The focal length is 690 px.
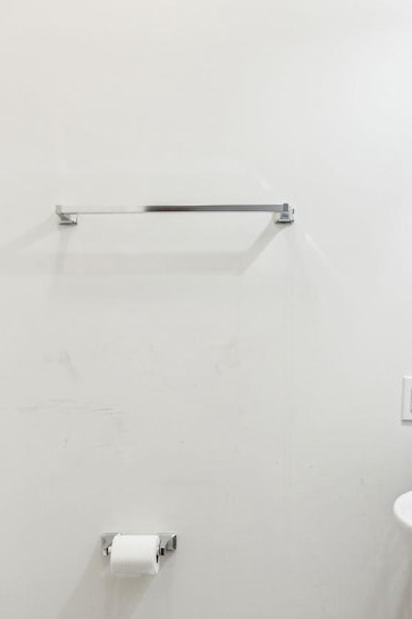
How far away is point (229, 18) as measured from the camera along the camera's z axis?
1.67m

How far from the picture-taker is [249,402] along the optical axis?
165 centimetres

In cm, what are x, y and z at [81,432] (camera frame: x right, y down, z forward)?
(-30, 30, 165)

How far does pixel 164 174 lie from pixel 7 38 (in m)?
0.50

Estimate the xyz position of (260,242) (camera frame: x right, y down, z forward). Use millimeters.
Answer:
(130, -160, 1651)

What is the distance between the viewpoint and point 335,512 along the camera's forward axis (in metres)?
1.64

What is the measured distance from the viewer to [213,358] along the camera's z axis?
1649 millimetres

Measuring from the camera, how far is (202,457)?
1645 mm

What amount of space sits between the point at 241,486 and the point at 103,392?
0.40m

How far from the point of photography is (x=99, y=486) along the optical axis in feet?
5.39

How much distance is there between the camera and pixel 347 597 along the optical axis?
64.5 inches

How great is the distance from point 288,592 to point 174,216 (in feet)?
3.10

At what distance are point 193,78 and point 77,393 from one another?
2.65 ft

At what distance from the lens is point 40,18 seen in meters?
1.67

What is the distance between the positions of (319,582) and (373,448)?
35 centimetres

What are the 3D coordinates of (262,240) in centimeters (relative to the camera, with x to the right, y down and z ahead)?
(14, -17, 165)

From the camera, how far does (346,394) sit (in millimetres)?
1647

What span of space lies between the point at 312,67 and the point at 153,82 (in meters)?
0.38
